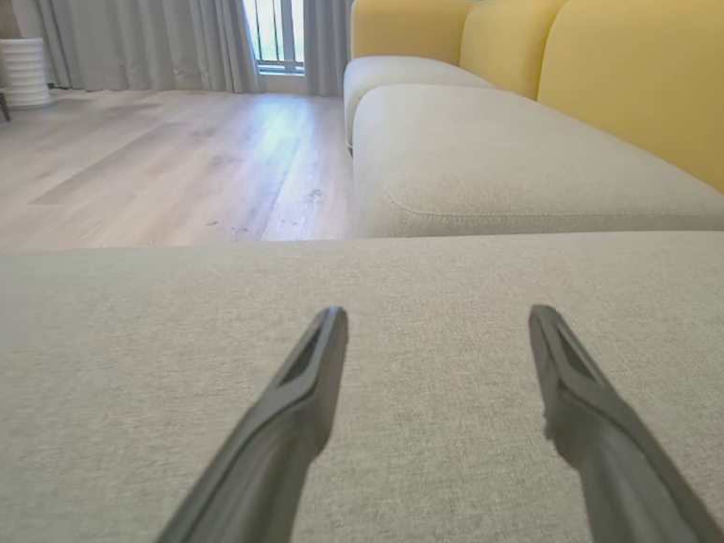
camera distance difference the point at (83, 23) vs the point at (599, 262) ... 2.94 metres.
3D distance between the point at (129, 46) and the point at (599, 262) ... 3.80 metres.
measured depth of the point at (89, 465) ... 0.19 metres.
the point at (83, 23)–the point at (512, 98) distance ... 3.23 metres.
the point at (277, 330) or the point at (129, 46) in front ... The point at (277, 330).
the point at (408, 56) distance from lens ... 2.33 metres.
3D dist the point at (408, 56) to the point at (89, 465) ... 2.46 metres.
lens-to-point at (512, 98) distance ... 1.21 metres.
